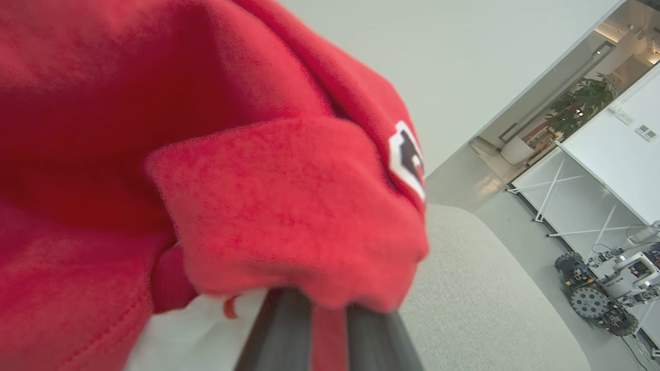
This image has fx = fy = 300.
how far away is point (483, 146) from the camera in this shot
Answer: 4163 millimeters
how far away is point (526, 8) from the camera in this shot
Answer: 675 millimeters
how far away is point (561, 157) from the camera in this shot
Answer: 3256 millimeters
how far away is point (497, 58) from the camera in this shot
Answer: 775 millimeters
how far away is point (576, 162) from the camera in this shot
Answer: 3145 millimeters
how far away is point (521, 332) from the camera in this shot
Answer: 496 millimeters
